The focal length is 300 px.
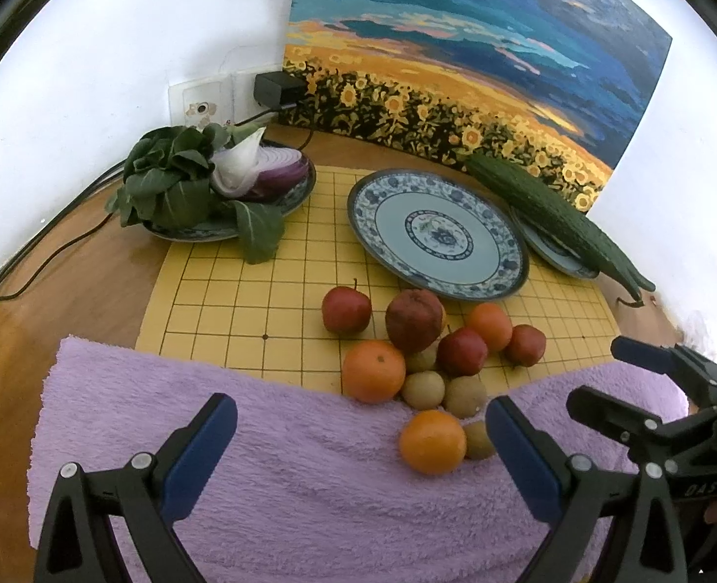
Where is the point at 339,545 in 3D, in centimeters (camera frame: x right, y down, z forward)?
(-1.0, 12.3, 10.8)

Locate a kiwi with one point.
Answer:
[479, 440]

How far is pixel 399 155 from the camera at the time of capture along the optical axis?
14.88 inches

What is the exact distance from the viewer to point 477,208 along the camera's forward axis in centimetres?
30.0

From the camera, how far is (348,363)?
153 millimetres

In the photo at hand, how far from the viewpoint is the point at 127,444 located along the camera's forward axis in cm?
11.4

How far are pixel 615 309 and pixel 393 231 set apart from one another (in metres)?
0.307

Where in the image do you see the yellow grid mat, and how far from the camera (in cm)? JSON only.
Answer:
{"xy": [235, 290], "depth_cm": 19.9}

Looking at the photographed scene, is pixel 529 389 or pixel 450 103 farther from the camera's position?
pixel 450 103

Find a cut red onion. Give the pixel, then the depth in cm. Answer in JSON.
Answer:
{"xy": [264, 177], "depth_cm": 20.5}

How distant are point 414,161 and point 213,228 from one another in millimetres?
277

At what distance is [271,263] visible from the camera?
21.8 centimetres

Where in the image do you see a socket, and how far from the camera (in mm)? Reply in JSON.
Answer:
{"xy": [200, 107], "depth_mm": 293}

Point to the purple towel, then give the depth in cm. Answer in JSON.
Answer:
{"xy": [294, 486], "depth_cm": 12.2}

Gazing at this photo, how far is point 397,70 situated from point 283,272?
0.978 feet

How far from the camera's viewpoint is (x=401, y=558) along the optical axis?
0.346 ft

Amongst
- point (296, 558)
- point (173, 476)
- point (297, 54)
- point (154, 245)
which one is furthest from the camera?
point (297, 54)

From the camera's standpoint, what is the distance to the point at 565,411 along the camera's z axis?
0.172 metres

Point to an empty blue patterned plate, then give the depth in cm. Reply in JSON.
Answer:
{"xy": [439, 233], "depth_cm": 26.7}

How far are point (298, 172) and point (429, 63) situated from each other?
9.44 inches

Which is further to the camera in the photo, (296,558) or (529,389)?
(529,389)

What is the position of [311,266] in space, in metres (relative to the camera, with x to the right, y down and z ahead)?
(-0.035, -0.018, 0.223)

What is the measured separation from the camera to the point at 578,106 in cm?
25.4
